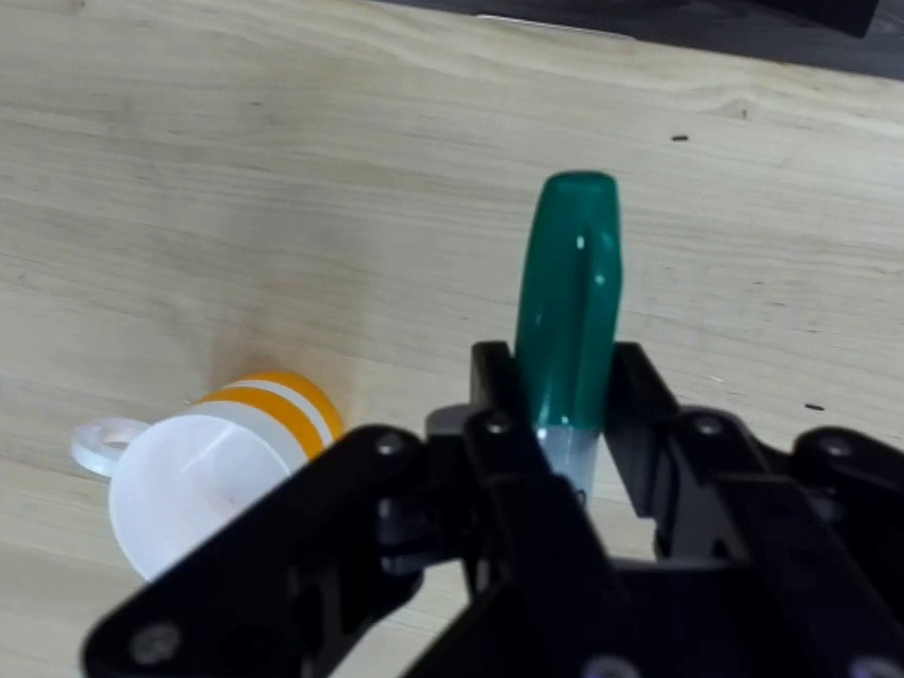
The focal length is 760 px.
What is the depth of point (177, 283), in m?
0.35
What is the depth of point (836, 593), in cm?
8.2
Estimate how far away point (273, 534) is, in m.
0.10
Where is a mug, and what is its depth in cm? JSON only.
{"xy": [198, 481], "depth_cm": 27.6}
